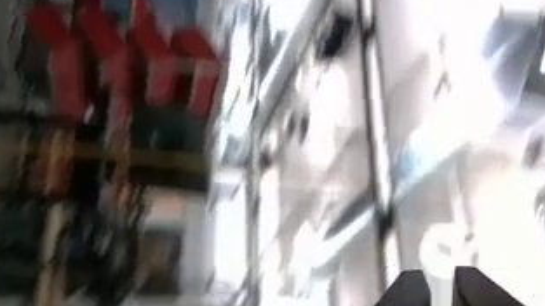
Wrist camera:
I need the depth offset of the spot at pixel [249, 72] relative to the spot at pixel [46, 235], please. Measure in m. Answer in a sentence.

The depth gap between the spot at pixel [46, 235] and the farther spot at pixel [249, 72] is 2.91 m.

Please give distance of the spot at pixel [197, 192] from the spot at pixel [194, 122]. Measure in m. Answer in a sentence.

Between the spot at pixel [197, 192] and the spot at pixel [194, 122], the distance is 0.40 m.

For this image, determine the depth of the spot at pixel [194, 122]. Measure in m. Answer in a sentence.

Relative to the camera, the spot at pixel [194, 122] sits at a depth of 3.35 m.

The spot at pixel [134, 169] is how far from the camera in m? Answer in a sentence.

The camera sees the spot at pixel [134, 169] at a depth of 3.17 m.

Given 2 m, is the spot at pixel [93, 259] nearer the camera than that? Yes or no?

No

What's the z-distance of the spot at pixel [197, 192] from the camera in m? Answer in a sentence.

The spot at pixel [197, 192] appears at a camera distance of 3.27 m.

If you stretched a string from the spot at pixel [46, 235] straight to the spot at pixel [134, 169], how long would it be in m? Answer in a sentence.

The direct distance between the spot at pixel [46, 235] and the spot at pixel [134, 169] works out to 0.74 m.

Need depth of the spot at pixel [427, 192] from the camera. Measure in m. Answer in a sentence.

From where the picture was taken, the spot at pixel [427, 192] is about 3.12 m away.

